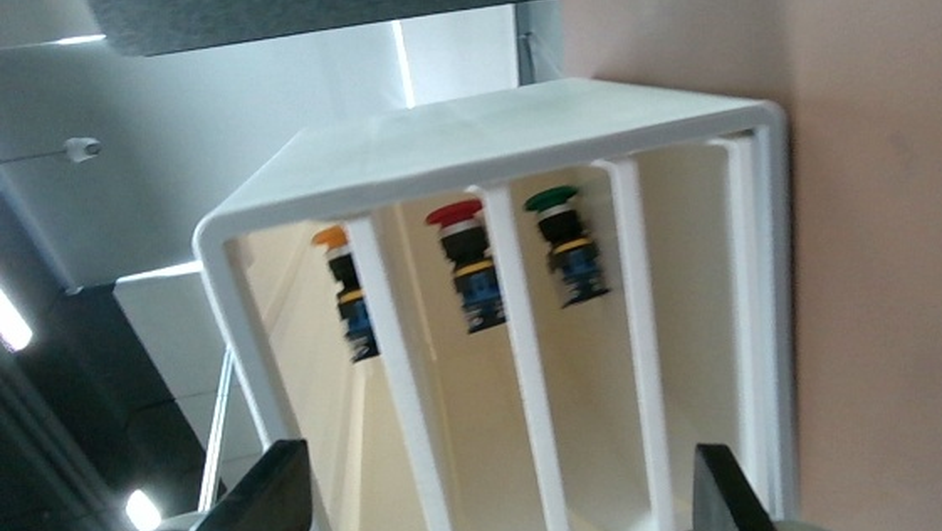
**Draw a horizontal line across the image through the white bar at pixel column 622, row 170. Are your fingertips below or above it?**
The fingertips appear below the white bar at pixel column 622, row 170 in the image.

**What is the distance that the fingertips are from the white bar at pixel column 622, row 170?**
About 19.5 cm from the white bar at pixel column 622, row 170.

